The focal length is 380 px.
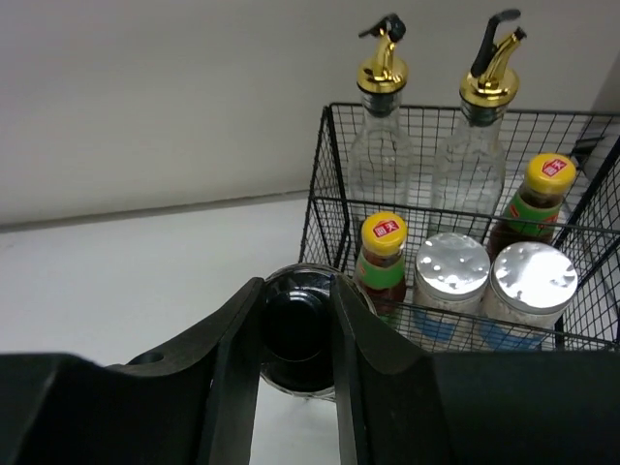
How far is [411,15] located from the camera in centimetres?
41.3

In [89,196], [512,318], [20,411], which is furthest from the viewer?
[89,196]

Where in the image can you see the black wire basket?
(320, 194)

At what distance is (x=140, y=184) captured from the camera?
2.038 ft

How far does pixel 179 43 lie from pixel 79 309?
404 mm

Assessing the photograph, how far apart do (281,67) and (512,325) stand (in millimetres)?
373

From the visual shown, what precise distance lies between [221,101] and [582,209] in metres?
0.43

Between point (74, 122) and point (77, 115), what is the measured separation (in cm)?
1.5

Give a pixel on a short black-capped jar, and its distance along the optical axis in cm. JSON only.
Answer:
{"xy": [295, 363], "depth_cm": 12.6}

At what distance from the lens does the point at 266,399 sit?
44.3 centimetres

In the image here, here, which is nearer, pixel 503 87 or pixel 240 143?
pixel 503 87

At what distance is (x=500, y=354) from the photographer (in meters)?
0.03

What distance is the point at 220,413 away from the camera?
71 millimetres

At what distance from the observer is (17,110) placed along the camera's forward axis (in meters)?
0.51

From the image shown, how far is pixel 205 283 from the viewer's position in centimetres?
55.1

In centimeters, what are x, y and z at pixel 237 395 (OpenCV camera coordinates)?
(-1.7, 3.6, 8.6)

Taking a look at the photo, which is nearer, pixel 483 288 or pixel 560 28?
pixel 483 288

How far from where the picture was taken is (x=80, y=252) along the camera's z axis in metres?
0.63

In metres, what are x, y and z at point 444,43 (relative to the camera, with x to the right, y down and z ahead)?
(0.153, -0.222, 0.438)
